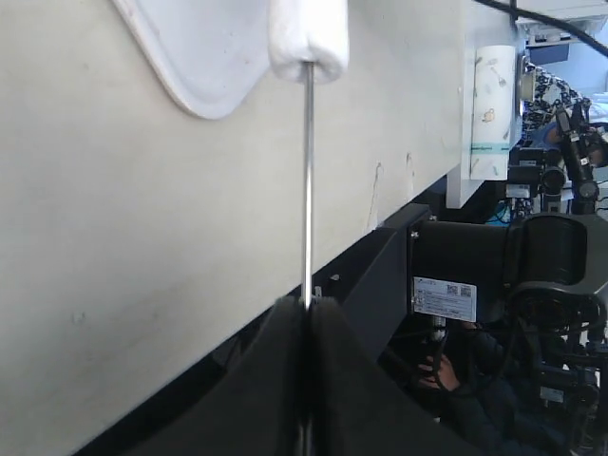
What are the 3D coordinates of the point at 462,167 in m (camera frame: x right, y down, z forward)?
(0.282, -0.069, 0.829)

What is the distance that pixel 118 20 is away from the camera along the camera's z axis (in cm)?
17.5

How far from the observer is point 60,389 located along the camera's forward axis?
0.515ft

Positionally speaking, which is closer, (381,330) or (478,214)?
(381,330)

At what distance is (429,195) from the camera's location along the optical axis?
2.614 ft

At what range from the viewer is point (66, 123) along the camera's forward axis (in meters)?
0.16

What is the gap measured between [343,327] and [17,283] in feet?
0.34

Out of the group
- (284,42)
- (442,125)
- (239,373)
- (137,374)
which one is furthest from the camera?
(442,125)

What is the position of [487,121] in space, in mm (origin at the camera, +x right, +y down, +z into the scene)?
(335, -154, 849)

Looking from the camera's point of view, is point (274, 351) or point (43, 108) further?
point (43, 108)

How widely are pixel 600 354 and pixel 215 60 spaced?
1466mm

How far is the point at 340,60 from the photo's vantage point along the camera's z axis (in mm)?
111

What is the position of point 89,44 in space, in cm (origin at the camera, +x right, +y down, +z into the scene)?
(-7.4, -5.7, 16.4)

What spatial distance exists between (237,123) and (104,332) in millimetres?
119

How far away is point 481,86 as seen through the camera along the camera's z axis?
2.798 feet

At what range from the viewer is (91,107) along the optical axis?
16.5 cm

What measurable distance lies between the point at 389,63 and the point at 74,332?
39.0 centimetres

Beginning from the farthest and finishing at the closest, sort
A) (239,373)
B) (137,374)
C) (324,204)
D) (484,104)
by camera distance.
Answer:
1. (484,104)
2. (324,204)
3. (137,374)
4. (239,373)

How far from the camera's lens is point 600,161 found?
126.7 cm

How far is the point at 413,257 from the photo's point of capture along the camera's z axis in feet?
1.51

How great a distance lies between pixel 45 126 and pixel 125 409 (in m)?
0.11

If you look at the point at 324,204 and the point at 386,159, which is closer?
the point at 324,204

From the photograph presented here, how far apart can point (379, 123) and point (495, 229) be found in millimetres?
150
